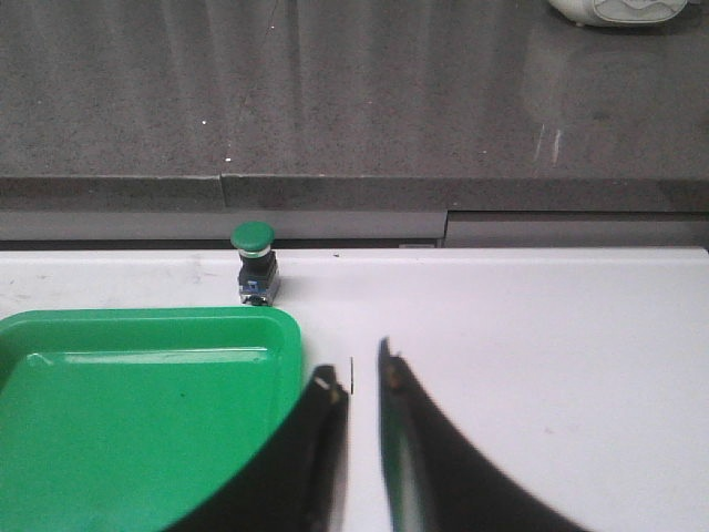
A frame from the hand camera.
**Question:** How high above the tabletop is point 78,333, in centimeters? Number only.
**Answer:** 2.1

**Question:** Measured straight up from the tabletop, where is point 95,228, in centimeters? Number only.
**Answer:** 2.5

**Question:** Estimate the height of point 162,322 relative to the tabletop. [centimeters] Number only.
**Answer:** 3.0

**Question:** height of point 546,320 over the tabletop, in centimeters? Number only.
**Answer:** 0.0

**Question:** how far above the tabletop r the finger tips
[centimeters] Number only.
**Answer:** 27.6

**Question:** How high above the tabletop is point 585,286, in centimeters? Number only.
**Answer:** 0.0

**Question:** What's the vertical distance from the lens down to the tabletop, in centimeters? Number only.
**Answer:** 37.6

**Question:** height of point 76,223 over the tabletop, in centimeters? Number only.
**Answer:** 3.3

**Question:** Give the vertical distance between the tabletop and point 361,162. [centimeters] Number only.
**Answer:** 9.4

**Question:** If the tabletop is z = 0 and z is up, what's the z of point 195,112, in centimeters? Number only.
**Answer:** 9.4

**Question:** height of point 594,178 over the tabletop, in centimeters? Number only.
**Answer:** 9.4

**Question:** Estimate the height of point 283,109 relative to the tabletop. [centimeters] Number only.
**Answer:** 9.4

